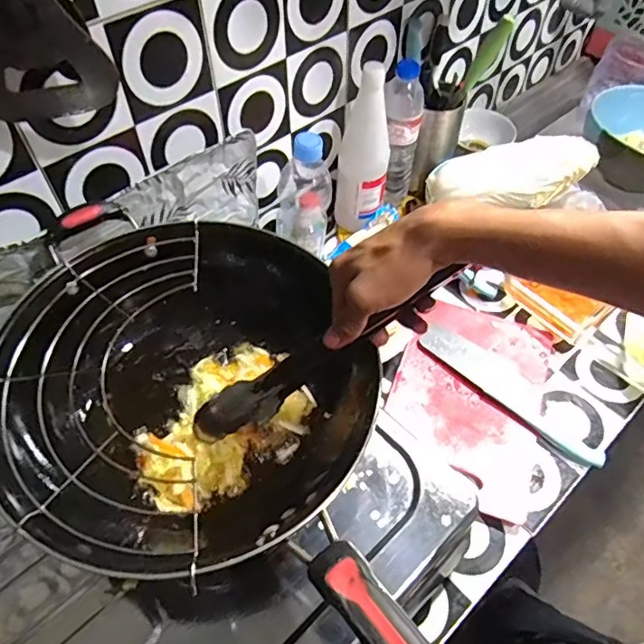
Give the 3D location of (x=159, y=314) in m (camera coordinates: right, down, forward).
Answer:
(-0.163, -0.008, 0.536)

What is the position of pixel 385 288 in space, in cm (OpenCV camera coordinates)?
(4.3, -2.2, 35.9)

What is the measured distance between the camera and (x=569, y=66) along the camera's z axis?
3.417ft

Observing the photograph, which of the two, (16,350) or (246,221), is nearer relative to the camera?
(16,350)

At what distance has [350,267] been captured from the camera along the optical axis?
383mm

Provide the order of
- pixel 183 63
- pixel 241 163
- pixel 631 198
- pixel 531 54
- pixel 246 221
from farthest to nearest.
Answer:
pixel 531 54
pixel 631 198
pixel 246 221
pixel 241 163
pixel 183 63

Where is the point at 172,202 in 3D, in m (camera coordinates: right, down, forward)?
(-0.170, -0.136, 0.606)

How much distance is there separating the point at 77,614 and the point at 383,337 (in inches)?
13.23

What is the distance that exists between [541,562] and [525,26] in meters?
1.19

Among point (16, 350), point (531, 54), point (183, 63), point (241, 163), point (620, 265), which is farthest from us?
point (531, 54)

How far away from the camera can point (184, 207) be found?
2.042 ft

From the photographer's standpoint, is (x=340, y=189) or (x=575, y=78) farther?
(x=575, y=78)

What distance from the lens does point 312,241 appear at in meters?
0.71

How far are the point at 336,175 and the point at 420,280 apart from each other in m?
0.45

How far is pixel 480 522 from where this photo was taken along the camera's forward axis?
585mm

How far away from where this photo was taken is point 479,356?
701mm

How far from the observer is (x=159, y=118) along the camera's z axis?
54.5 cm

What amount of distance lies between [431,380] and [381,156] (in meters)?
0.31

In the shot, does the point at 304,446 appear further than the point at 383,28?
No

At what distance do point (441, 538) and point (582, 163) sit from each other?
0.54 metres

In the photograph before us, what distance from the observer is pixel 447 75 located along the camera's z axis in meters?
0.81

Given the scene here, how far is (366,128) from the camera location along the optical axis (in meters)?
0.70

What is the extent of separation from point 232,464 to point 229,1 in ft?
1.43
